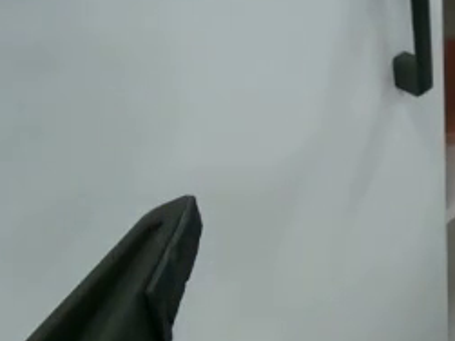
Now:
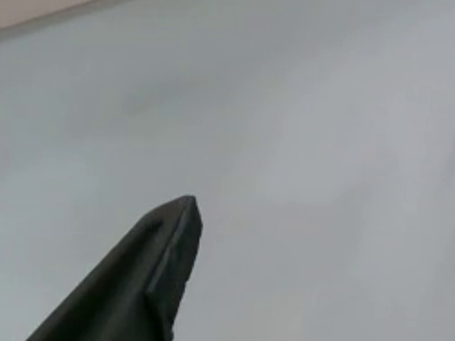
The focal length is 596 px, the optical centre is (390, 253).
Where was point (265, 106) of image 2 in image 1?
[85, 0]
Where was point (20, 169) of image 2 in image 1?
out of view
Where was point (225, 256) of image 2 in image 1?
[68, 200]
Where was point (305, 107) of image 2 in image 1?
[141, 3]
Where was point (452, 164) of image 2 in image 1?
[339, 75]
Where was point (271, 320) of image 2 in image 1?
hidden
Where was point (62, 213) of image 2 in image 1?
out of view
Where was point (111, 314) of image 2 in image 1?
on the gripper
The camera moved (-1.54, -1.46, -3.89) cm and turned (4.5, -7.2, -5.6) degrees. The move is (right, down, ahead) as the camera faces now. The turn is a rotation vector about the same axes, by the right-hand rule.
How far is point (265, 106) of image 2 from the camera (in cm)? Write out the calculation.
Same point in image 1: (85, 0)
Lens distortion: small
With the camera's turn undone = (85, 0) rotated by (-4.5, 7.2, 5.6) degrees = (203, 42)
Parallax in y = 42 − 106 = -64 px
Pixels from centre = 42 − 253 = -211 px
Depth = (focal length × move down − pixels from centre × move ahead) / parallax = (596 × (-1.46) − (-211) × (-3.89)) / (-64) = (-870.16 − 820.79) / (-64) = -1690.95 / (-64) = 26.4 cm
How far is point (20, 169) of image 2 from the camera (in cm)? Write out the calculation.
Same point in image 1: out of view, so can't triangulate
Depth by eye ≈ 21.6 cm
